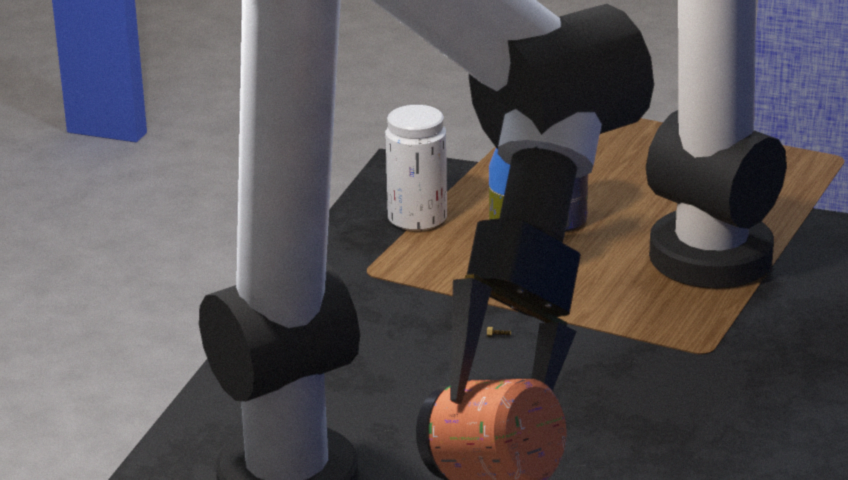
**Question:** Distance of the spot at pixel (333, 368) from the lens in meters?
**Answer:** That's 1.84 meters.

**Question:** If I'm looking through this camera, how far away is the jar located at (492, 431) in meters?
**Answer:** Roughly 1.48 meters.

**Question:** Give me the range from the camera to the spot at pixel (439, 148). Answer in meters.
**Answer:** 2.32 meters from the camera.

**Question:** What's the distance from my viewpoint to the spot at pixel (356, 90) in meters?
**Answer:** I'd estimate 4.24 meters.

